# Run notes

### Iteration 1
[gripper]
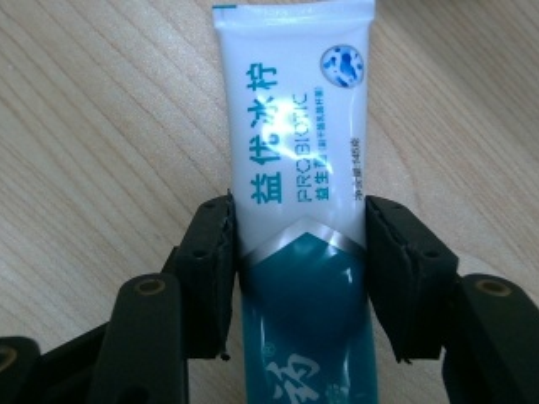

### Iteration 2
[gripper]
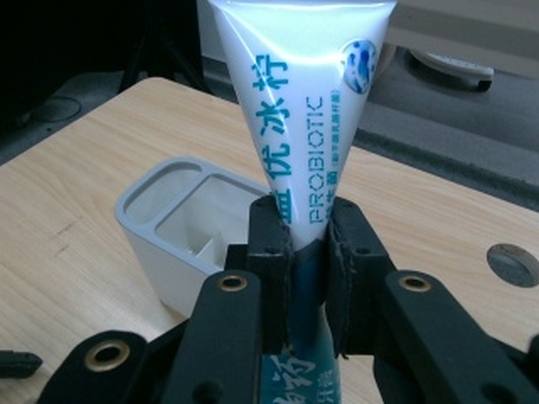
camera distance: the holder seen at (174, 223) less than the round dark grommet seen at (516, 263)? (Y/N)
Y

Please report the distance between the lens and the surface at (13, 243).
It's 0.363 meters away.

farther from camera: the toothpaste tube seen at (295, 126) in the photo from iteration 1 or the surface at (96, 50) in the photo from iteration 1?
It would be the surface at (96, 50) in the photo from iteration 1.


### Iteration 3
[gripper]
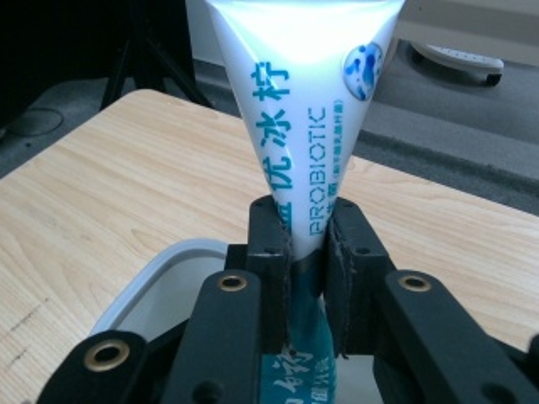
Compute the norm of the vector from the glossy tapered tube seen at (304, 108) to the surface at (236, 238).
About 0.242 meters.

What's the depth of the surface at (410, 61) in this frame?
The depth is 1.709 meters.

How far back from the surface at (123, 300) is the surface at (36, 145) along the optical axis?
Depth difference is 1.221 meters.

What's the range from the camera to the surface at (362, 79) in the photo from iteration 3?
About 0.072 meters from the camera.

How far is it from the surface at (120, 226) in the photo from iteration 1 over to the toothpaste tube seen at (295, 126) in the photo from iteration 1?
Roughly 0.062 meters in a straight line.

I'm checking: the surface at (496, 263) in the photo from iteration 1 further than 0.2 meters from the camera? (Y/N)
N

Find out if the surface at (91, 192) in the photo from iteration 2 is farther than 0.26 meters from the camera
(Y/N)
Y

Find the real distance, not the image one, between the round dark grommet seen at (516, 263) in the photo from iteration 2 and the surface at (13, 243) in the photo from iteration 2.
approx 0.502 meters

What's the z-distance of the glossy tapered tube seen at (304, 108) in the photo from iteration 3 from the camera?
That's 0.073 meters.

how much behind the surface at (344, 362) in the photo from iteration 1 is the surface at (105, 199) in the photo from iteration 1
Roughly 0.028 meters farther from the camera.

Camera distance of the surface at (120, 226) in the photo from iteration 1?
Depth: 0.110 meters.

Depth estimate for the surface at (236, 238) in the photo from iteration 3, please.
It's 0.308 meters away.

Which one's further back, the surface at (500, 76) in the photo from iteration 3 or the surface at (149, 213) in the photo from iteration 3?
Farther: the surface at (500, 76) in the photo from iteration 3

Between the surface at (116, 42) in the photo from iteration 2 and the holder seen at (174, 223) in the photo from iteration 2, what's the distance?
Roughly 1.656 meters in a straight line.

